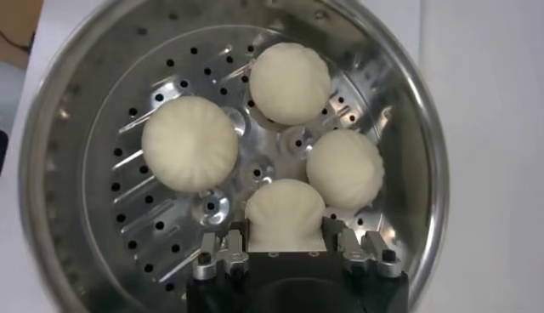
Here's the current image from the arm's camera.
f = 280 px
1. Which of the point at x=35, y=160 and the tray @ x=127, y=213 is the camera farther from?
the tray @ x=127, y=213
2. Tell me how far it is between the point at x=185, y=112 and the tray @ x=127, y=213. (Unit: cm)
around 9.6 centimeters
3. Distance between the point at x=117, y=111 and the point at x=36, y=207 please
(Unit: cm)
around 10.3 centimeters
4. What's the camera depth reading for the point at x=117, y=111? (Unit: cm)
around 23.0 centimeters
